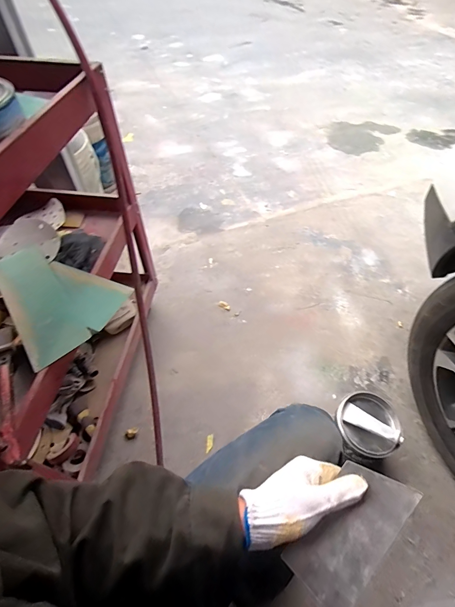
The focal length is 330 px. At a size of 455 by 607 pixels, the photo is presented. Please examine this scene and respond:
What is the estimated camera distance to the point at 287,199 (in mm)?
1536

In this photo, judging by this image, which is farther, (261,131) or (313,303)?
(261,131)

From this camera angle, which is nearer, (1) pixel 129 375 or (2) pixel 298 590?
(2) pixel 298 590

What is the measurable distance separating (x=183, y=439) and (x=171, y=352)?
0.912 feet

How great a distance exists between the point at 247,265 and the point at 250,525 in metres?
1.032

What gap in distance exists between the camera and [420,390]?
2.867 ft

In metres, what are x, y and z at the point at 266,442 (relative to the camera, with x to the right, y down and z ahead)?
(0.057, 0.200, 0.481)

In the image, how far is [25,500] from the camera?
1.034 feet

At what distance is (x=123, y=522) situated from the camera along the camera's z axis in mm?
337

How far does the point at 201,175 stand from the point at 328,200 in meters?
0.646

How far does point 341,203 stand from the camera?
151.6 centimetres

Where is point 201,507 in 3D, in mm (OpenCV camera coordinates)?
(-27, 208, 346)

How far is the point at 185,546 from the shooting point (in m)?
0.336

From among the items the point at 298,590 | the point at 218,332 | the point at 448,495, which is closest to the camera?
the point at 298,590

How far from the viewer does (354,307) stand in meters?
1.164

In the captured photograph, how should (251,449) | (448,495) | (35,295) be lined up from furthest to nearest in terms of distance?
(448,495), (35,295), (251,449)

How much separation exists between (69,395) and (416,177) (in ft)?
5.941

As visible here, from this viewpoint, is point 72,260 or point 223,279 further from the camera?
point 223,279

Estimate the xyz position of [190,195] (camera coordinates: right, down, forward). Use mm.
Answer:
(-177, -529, 1559)

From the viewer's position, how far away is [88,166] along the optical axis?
1.174 metres

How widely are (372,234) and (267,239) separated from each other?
459mm

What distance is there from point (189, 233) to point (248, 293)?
42.7 cm

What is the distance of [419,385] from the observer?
870mm
